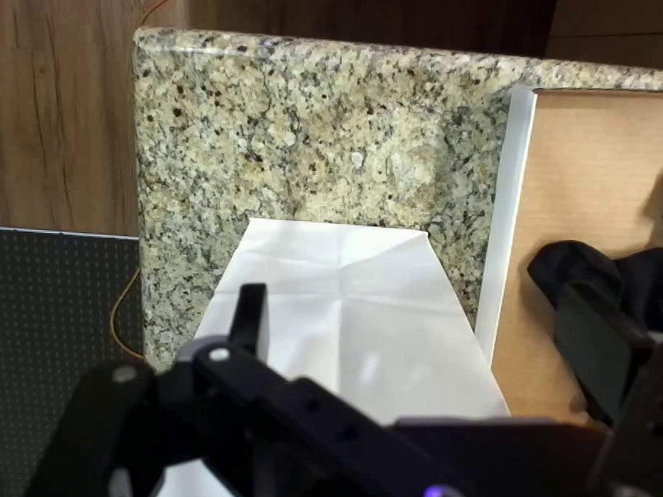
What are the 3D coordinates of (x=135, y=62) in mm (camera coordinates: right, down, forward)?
(-147, -139, 398)

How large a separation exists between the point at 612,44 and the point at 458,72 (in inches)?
22.90

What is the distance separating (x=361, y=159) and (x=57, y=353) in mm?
1317

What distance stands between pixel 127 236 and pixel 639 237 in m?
1.17

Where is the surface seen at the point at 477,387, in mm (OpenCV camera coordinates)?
(68, 65, 250)

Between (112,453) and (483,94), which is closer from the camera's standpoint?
(112,453)

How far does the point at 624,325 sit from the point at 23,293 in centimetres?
152.1

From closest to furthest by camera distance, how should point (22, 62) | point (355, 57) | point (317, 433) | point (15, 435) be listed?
point (317, 433)
point (355, 57)
point (22, 62)
point (15, 435)

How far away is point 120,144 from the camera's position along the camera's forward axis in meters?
1.25

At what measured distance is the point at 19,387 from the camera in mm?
1468

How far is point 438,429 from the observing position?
0.10 metres

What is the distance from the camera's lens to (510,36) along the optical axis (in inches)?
47.70

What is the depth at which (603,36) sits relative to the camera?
2.862ft

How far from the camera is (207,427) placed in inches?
4.50

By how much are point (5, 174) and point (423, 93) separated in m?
1.21

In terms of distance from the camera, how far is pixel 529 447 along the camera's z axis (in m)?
0.09

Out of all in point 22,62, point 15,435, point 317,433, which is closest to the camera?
point 317,433

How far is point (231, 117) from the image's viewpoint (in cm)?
41.1

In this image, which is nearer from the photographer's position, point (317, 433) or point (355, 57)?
point (317, 433)

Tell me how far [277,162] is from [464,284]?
0.19 m

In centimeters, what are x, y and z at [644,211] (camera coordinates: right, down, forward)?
(25.2, -3.0, 44.0)

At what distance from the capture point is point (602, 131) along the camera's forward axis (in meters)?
0.42
